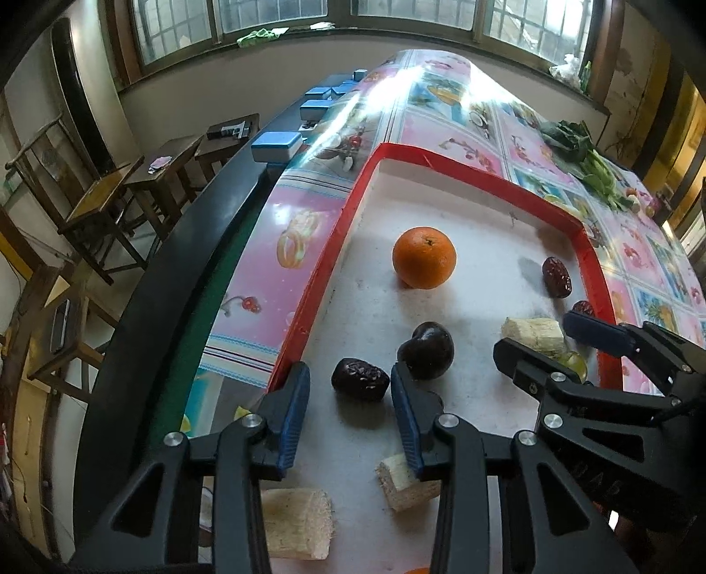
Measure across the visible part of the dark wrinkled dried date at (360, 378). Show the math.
Real size ~ 1.8 cm
Edges: (353, 398), (367, 362)
Apparent size = sqrt((367 - 353)**2 + (398 - 362)**2) = 39 px
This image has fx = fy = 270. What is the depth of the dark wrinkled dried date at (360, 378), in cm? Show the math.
Distance = focal length * real size / apparent size = 270 * 1.8 / 39 = 12.5 cm
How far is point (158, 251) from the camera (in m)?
0.189
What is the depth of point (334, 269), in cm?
16.1
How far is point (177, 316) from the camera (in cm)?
15.7
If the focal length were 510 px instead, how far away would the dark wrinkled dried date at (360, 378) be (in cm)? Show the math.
Distance = focal length * real size / apparent size = 510 * 1.8 / 39 = 23.5 cm
